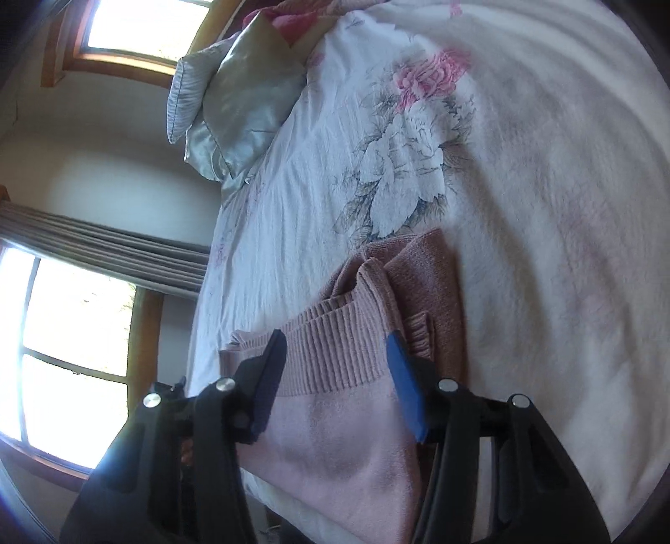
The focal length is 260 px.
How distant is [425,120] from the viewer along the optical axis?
21.3cm

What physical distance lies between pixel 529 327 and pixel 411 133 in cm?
21.2

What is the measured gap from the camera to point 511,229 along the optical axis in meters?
0.14

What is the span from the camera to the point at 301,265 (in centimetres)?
36.3

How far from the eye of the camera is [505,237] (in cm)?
14.5

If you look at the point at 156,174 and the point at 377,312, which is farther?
the point at 156,174

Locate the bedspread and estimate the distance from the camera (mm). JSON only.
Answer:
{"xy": [523, 188], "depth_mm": 136}

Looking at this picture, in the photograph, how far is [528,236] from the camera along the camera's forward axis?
0.13 m

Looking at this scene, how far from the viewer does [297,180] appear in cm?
43.0

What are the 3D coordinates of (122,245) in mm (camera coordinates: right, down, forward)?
(-1289, -173, 1150)

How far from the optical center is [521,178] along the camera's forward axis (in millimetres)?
137

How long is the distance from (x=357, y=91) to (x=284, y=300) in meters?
0.36

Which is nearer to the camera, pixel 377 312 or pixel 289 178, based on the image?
pixel 377 312

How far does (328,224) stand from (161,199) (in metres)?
1.83

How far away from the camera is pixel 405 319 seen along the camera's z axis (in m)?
0.18

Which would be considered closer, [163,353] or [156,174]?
[163,353]

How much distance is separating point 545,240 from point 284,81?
76.8cm

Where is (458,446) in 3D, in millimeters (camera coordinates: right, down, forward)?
(33, 47, 52)
